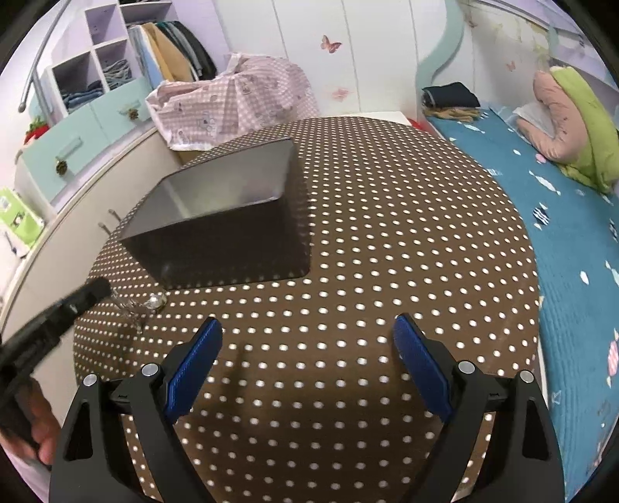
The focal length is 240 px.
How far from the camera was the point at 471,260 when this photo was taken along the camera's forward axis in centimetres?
14.4

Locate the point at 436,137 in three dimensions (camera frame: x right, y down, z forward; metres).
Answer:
(0.191, -0.175, 0.277)

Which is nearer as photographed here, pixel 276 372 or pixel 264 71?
pixel 276 372

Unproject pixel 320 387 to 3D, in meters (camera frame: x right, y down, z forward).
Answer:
(0.009, 0.072, 0.119)

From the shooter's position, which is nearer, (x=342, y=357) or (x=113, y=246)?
(x=342, y=357)

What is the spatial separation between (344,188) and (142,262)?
0.661ft

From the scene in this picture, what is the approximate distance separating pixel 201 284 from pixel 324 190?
14.9 centimetres

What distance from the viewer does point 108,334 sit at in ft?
0.58

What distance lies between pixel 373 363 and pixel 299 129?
394 mm

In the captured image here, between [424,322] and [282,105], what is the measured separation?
3.676ft

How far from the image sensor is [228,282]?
18.1 centimetres

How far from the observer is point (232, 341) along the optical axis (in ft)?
0.49

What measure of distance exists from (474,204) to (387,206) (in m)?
0.09

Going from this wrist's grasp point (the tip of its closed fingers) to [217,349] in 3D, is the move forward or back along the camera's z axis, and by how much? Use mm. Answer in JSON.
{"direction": "back", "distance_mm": 24}

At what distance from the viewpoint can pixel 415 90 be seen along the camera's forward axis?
1128 millimetres

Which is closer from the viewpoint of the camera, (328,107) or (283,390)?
(283,390)

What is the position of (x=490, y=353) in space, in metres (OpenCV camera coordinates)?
(0.109, 0.057, 0.100)

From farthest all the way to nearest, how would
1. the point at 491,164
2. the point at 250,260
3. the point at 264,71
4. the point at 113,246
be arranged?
1. the point at 264,71
2. the point at 491,164
3. the point at 113,246
4. the point at 250,260

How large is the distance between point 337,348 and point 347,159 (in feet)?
0.74

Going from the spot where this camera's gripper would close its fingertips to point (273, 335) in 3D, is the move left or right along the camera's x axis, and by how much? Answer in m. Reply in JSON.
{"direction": "left", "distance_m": 0.021}

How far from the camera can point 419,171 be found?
0.749ft

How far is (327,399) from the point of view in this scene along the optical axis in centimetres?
11.3

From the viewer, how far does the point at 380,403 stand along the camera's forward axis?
0.10 m

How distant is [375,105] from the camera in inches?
50.49

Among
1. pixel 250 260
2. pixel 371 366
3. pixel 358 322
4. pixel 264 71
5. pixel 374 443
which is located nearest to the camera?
pixel 374 443

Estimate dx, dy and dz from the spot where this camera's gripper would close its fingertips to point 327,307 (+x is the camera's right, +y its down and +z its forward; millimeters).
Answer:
(14, -4, 22)

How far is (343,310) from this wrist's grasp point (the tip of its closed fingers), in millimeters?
30
